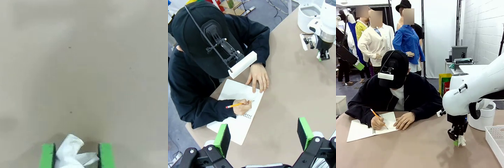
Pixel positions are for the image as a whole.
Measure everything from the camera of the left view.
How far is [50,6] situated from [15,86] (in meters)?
0.056

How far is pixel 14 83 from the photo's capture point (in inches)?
5.59

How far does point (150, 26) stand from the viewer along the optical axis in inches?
4.98

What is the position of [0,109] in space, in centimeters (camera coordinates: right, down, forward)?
(-5.9, 1.6, 14.9)

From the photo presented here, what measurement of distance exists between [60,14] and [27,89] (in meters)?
0.052

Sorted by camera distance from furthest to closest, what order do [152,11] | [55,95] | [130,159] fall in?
1. [130,159]
2. [55,95]
3. [152,11]

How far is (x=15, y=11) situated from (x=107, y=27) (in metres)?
0.055

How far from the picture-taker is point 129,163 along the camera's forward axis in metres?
0.167

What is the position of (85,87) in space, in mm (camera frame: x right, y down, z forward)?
(1, 2, 143)

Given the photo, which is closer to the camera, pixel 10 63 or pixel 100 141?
pixel 10 63

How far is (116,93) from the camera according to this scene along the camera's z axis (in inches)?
5.65

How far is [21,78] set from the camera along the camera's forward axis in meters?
0.141

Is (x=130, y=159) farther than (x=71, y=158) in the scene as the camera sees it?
Yes

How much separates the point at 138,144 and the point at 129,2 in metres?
0.101

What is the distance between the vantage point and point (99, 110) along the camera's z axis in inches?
5.87

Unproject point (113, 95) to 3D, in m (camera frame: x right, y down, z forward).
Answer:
(0.019, 0.007, 0.144)

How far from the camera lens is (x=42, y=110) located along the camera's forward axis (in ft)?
0.491

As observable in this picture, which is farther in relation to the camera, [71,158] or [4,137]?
[4,137]

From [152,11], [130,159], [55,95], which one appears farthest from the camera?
[130,159]

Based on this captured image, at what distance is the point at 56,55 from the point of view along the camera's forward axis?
0.442 feet

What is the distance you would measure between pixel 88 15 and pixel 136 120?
78 mm

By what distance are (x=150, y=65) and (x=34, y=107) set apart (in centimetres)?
8.0

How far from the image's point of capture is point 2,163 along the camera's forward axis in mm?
170
